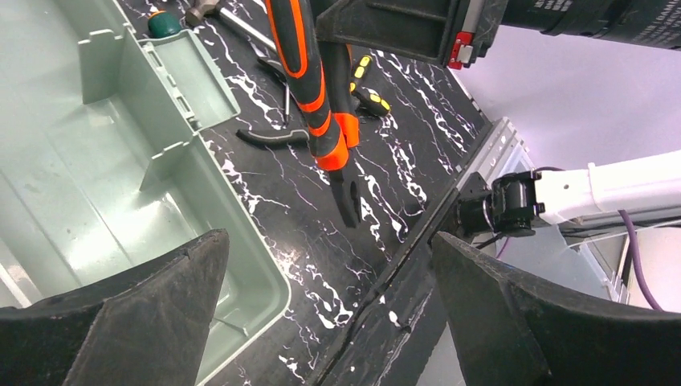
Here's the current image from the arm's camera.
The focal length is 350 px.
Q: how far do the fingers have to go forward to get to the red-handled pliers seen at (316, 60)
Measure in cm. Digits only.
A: 9.7
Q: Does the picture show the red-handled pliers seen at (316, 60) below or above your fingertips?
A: above
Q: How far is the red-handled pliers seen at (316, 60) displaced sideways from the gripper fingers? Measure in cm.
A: 0.8 to the left
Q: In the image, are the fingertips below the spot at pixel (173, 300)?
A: no
